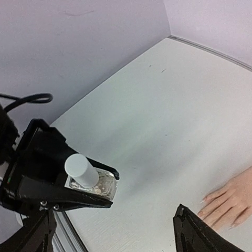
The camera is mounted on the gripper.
does the white cap at (81, 170) fall within 0.08 meters of gripper tips
(yes/no)
yes
